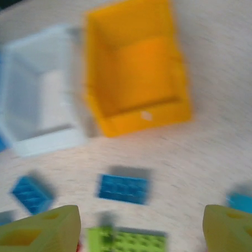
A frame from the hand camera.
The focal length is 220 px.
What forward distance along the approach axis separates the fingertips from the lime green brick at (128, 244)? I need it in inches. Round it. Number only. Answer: 4
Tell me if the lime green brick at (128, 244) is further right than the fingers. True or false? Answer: false
